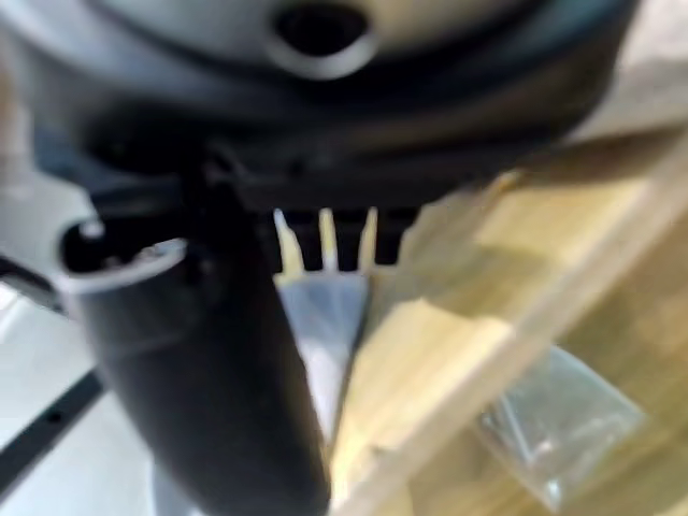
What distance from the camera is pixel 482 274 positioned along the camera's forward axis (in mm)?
114

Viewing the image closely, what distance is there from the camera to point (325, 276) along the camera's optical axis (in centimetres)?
19.4

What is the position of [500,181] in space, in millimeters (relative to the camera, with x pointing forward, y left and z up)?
(132, -64, 37)

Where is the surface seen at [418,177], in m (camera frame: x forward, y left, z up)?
(0.060, -0.014, 0.017)

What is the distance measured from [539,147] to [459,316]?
0.230 feet

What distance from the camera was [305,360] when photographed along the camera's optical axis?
166 mm

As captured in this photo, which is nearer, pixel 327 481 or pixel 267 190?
pixel 267 190

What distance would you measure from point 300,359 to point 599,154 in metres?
0.098

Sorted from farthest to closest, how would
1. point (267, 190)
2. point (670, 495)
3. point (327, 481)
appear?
point (670, 495) → point (327, 481) → point (267, 190)

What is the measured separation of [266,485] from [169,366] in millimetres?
37

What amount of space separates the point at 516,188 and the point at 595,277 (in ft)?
0.157

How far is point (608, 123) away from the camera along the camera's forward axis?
0.081 meters

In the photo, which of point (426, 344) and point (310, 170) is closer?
point (310, 170)

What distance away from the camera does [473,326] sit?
104 mm

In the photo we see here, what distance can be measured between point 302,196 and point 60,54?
3.8 centimetres

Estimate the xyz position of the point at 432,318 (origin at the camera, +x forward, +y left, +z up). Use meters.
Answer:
(0.128, -0.036, -0.019)

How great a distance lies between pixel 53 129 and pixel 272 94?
32 millimetres

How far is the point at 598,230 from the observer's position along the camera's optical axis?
8.1 cm

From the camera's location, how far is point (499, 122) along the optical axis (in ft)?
0.158

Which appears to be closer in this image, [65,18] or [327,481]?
[65,18]

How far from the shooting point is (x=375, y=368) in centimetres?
14.9

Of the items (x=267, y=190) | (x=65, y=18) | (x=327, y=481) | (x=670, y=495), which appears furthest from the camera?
(x=670, y=495)

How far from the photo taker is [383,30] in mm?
40
